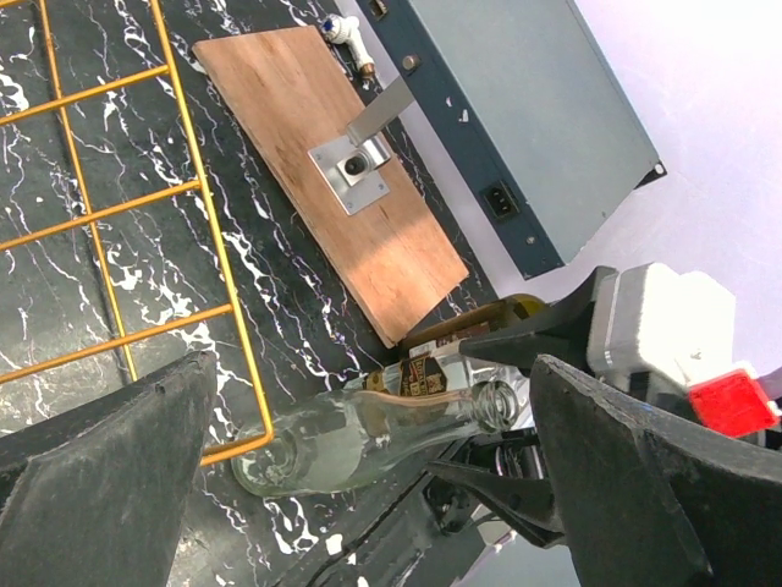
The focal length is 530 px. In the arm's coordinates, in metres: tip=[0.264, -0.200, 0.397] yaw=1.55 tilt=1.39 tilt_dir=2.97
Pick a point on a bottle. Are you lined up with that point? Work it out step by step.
Bottle: pixel (351, 433)
Spot straight below the gripper: (60, 484)
Error right in the picture ~ 0.157 m
Error up in the picture ~ 0.036 m
Picture right, in the arm's axes = (cos(yaw), sin(yaw)) = (cos(1.55), sin(1.55)) = (0.021, 1.000)
Picture up, in the arm's axes = (-sin(yaw), cos(yaw)) = (-1.000, 0.021)
Move = error right * picture right + error up * picture up = 0.157 * (0.021, 1.000) + 0.036 * (-1.000, 0.021) = (-0.033, 0.158) m
Goal = tip + move = (0.264, -0.200) + (-0.033, 0.158) = (0.231, -0.042) m
Length of the move = sqrt((-0.033)**2 + 0.158**2) = 0.161 m
Lined up (within 0.02 m)? 0.161 >= 0.02, so no
